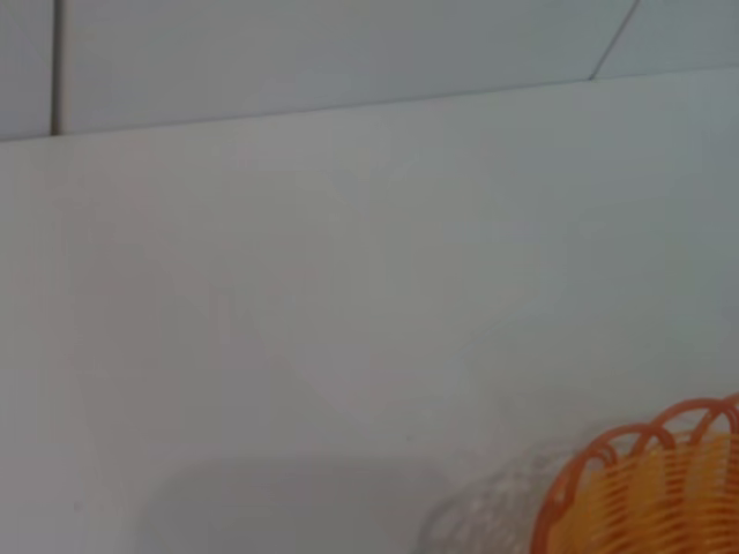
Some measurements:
The camera is separated from the surface at (263, 323) by 11.8 inches.
The real-world distance between the surface at (263, 323) and the surface at (166, 79) is approximately 5.6 inches.
Depth-wise, of the surface at (196, 522) and the surface at (296, 399), the nearer is the surface at (196, 522).
